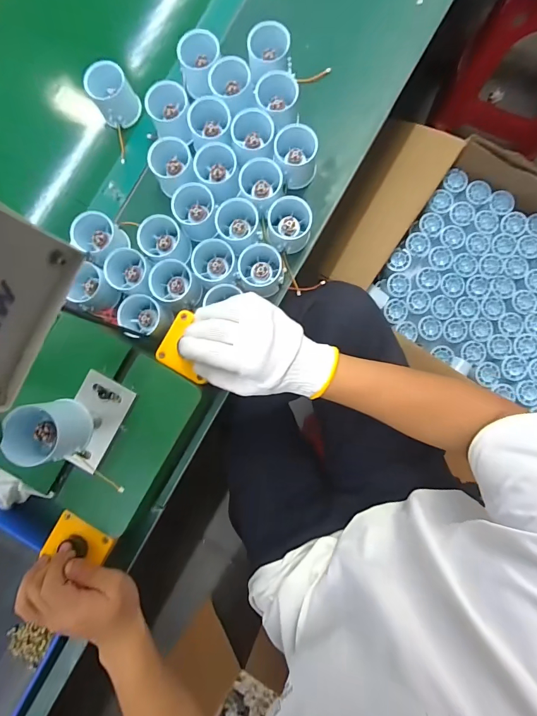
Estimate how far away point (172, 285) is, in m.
0.43
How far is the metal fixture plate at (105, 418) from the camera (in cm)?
39.6
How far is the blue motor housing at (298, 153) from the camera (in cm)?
45.0
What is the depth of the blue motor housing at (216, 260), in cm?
44.3
